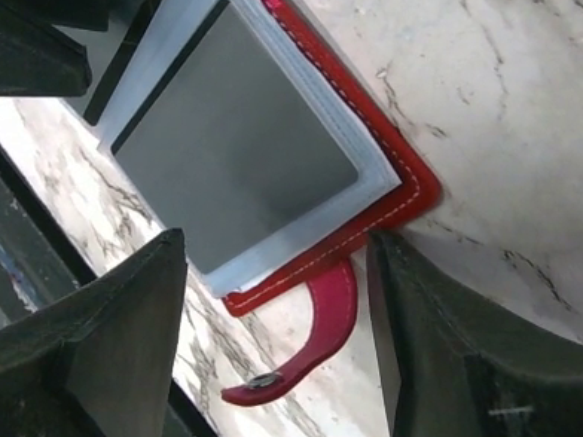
Operator: How far left or right should I steer the arm to line up with the red strap at (320, 342)? Roughly is fine. Tell me briefly.
Robot: Roughly 11 mm to the right.
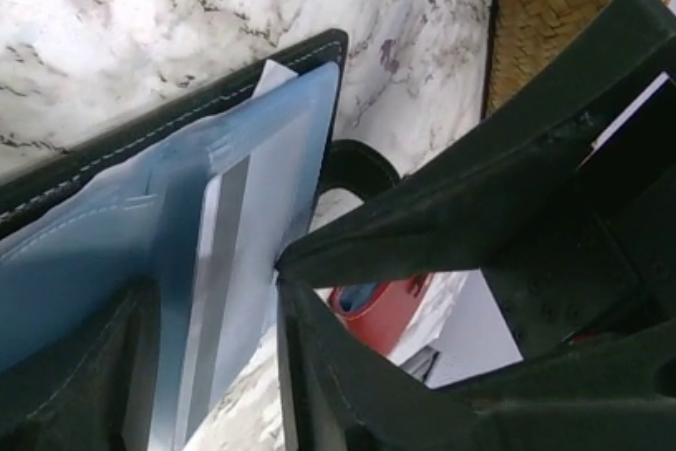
Operator: How far left or right should I steer the arm to line up with the credit cards at (244, 223)? Roughly is fine. Tell me briefly.
Robot: Roughly 6 mm to the right.
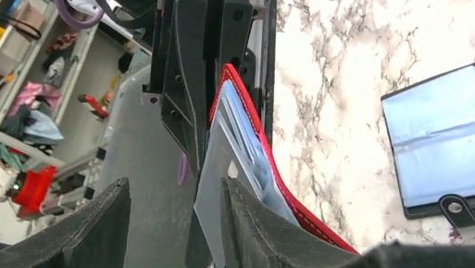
Operator: How far left or right should I steer the arm to line up with the open black wallet at (438, 149)? Roughly is fine. Tell me briefly.
Robot: Roughly 259 mm to the right.
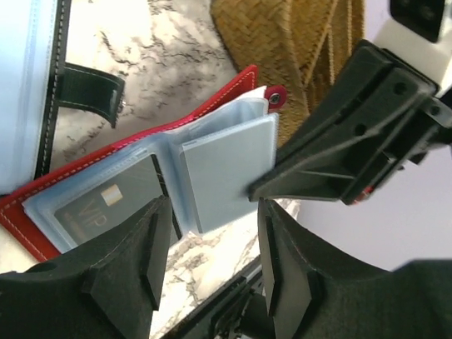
Operator: How far left or right should I steer the arm to line up with the light blue sleeve at (9, 68)? Roughly is fine. Tell me briefly.
Robot: Roughly 79 mm to the left.
